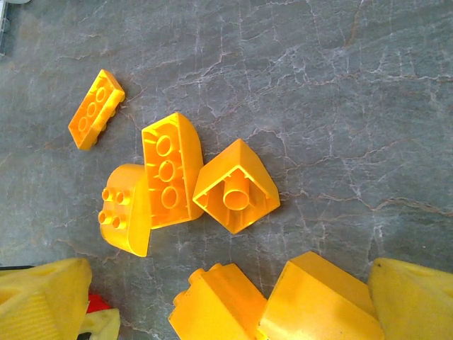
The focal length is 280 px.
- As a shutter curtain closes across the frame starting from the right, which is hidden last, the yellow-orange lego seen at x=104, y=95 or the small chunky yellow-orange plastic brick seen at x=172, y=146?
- the yellow-orange lego
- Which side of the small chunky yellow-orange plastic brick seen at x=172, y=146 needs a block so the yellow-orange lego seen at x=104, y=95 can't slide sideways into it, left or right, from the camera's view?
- left
